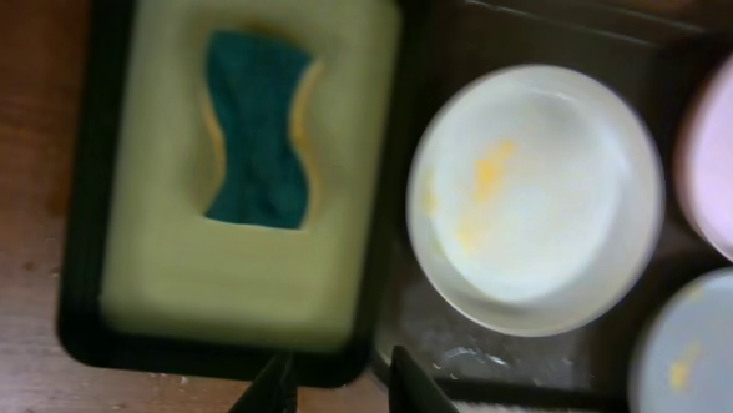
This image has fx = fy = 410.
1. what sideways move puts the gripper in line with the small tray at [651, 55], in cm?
Estimate: 23.5 cm right.
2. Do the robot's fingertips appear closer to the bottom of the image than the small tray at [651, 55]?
Yes.
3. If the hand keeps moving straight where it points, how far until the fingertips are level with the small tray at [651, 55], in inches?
Estimated 10.4 in.
